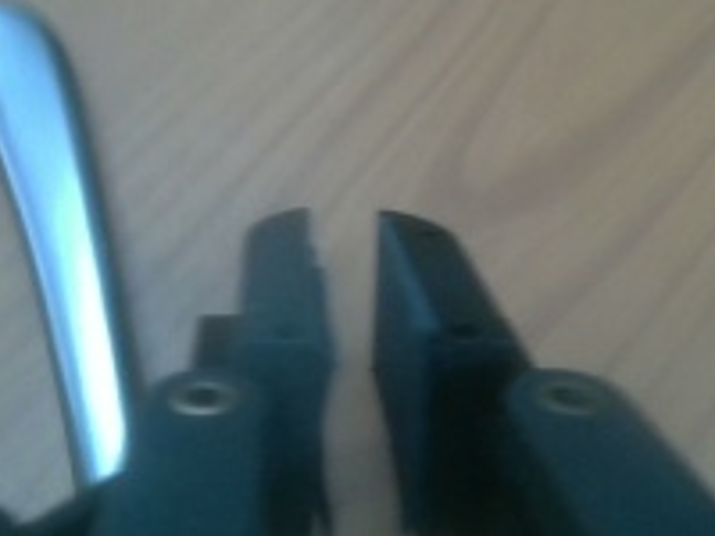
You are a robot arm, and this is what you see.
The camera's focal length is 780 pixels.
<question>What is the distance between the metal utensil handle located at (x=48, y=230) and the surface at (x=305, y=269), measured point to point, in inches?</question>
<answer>roughly 2.1 in</answer>
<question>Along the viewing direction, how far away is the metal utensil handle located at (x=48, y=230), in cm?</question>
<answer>The metal utensil handle located at (x=48, y=230) sits about 11.9 cm away.</answer>
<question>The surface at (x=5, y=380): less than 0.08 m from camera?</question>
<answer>No</answer>
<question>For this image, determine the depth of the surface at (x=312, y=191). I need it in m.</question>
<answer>I'd say 0.134 m.</answer>
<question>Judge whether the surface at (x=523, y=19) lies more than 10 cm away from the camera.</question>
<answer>Yes</answer>
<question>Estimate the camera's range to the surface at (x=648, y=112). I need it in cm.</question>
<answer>The camera is 15.8 cm from the surface at (x=648, y=112).</answer>
